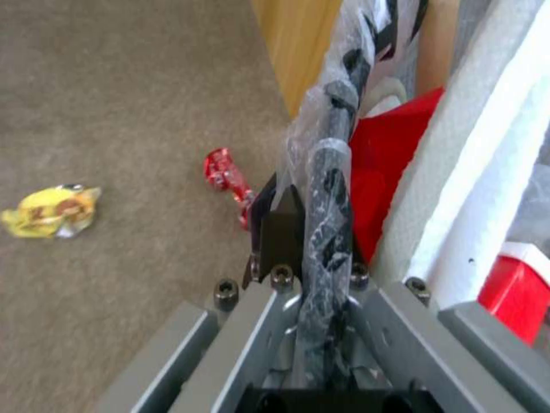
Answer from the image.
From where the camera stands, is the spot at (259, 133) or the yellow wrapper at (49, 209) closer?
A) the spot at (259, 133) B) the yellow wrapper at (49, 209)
B
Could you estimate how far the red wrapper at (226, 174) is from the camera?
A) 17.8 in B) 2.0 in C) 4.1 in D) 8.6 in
A
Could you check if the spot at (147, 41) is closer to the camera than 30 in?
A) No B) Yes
B
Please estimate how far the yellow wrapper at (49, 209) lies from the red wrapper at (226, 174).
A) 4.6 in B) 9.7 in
B
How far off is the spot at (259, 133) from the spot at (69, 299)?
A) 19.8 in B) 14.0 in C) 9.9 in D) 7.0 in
B
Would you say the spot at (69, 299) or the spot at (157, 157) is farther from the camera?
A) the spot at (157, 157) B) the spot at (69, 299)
A
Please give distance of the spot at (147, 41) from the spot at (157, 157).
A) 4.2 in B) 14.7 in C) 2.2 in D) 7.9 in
D
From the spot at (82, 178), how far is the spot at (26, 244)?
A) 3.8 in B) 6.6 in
A
